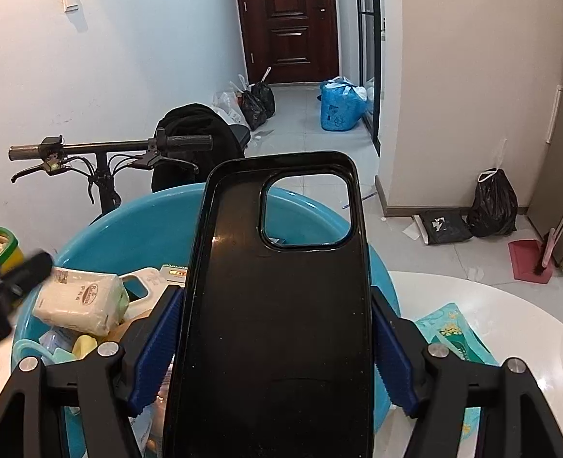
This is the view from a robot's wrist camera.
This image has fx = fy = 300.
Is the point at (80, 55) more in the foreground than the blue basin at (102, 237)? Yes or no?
no
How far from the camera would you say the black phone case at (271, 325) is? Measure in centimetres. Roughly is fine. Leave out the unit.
10
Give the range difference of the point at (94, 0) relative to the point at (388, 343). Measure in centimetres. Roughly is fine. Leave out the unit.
68
